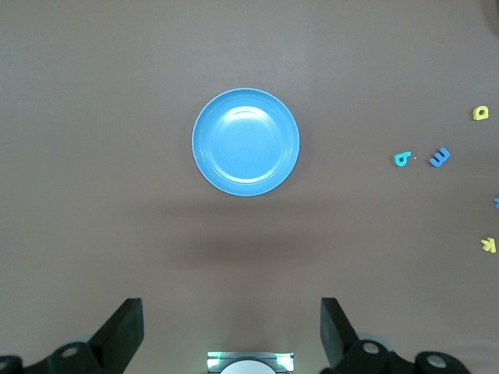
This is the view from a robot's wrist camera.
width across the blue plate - 19.7 cm
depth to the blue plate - 56.9 cm
